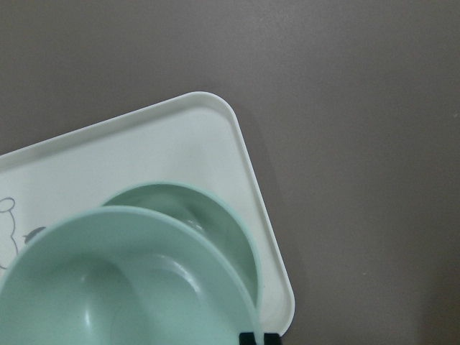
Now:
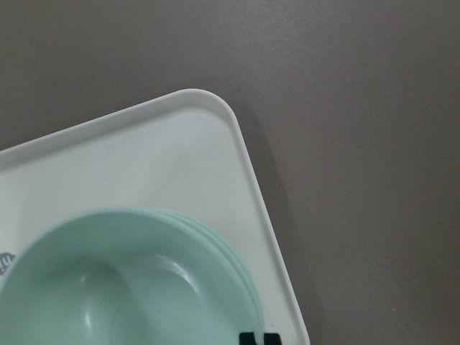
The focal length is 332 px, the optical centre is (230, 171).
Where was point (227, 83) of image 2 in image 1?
[228, 86]
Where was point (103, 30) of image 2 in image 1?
[124, 41]
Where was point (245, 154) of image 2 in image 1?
[243, 146]
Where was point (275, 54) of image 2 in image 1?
[269, 62]
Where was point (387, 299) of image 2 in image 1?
[358, 265]
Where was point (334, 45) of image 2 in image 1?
[318, 55]
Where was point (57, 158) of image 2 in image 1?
[86, 149]
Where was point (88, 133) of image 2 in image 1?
[113, 128]
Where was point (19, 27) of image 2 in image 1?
[53, 38]
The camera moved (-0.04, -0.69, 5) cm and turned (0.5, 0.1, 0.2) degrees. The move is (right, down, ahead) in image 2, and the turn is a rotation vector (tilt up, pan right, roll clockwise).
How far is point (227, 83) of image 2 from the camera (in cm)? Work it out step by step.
Match in image 1: (228, 86)
Lens distortion: small
Without the rotation = (228, 86) rotated by (-0.5, -0.1, -0.2) degrees = (227, 89)
Disparity in y = 89 − 83 = 6 px, too small to triangulate
Depth by eye ≈ 24.9 cm
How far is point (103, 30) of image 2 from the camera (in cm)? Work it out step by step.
Match in image 1: (124, 41)
Lens distortion: small
Without the rotation = (124, 41) rotated by (-0.5, -0.1, -0.2) degrees = (123, 45)
Disparity in x = 123 − 103 = 20 px
Pixels from centre = 123 − 230 = -107 px
Depth = (focal length × move right − pixels from centre × move ahead) / disparity = (332 × (-0.04) − (-107) × 5) / 20 = (-13.28 − (-535)) / 20 = 521.72 / 20 = 26.1 cm
